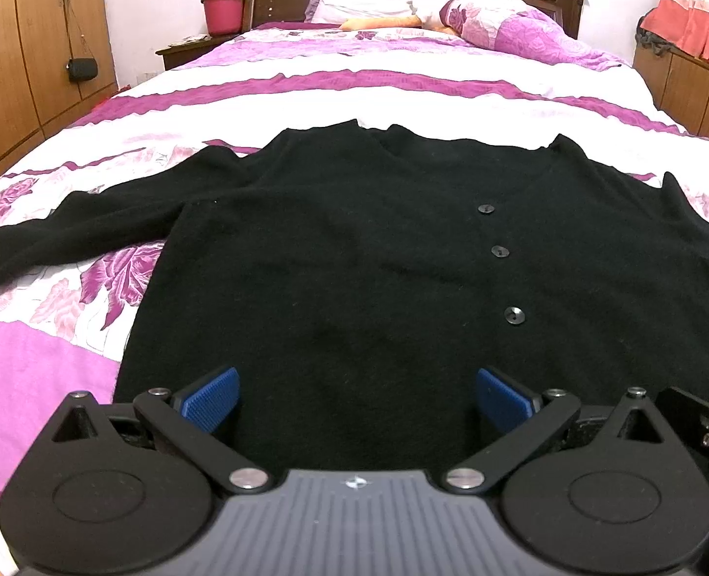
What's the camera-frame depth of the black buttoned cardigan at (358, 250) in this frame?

about 22.6 centimeters

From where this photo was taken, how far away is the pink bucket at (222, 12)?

about 147.1 centimeters

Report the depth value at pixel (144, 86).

about 76.8 centimeters

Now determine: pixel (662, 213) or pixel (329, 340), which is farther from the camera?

pixel (662, 213)

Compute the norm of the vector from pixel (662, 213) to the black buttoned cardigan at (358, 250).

about 31.6 centimeters

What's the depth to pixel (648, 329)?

about 17.9 centimeters

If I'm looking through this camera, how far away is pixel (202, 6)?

about 159.3 centimeters

